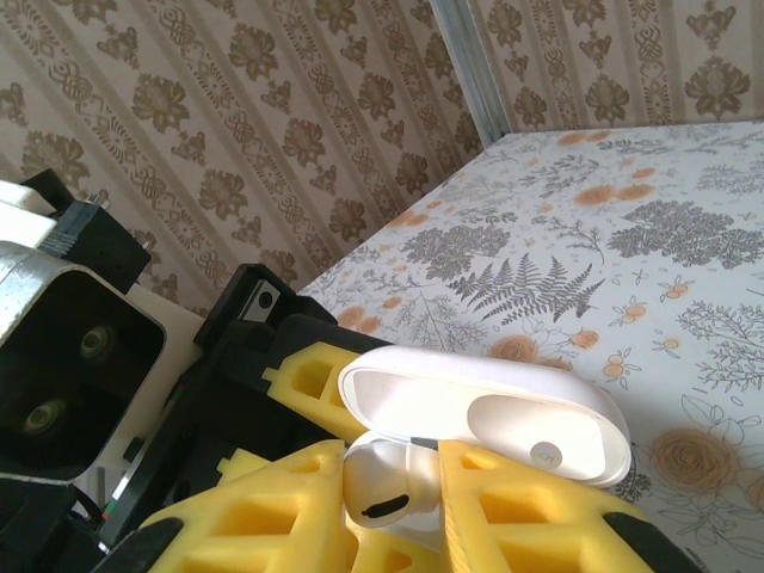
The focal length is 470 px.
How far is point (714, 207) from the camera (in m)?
0.41
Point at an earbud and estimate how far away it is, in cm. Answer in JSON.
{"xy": [390, 478], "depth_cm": 8.5}
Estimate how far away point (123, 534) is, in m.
0.12
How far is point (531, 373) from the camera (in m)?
0.09
